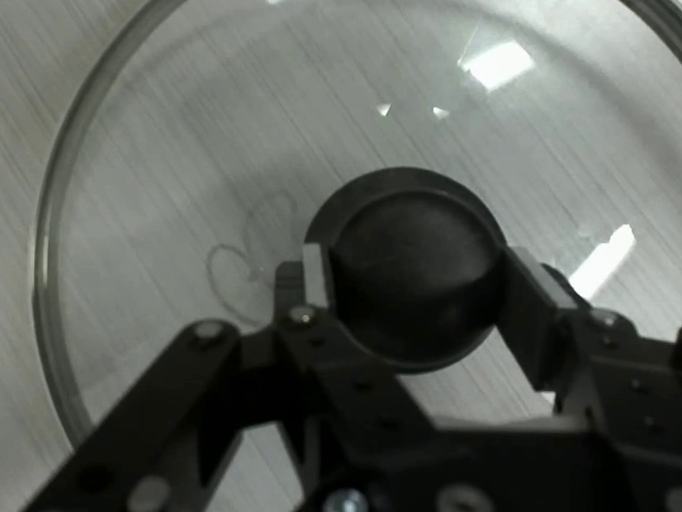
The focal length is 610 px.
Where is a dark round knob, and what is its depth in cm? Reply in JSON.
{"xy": [406, 229], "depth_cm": 15.5}
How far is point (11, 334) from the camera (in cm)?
22.5
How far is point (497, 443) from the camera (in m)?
0.094
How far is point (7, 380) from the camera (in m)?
0.223
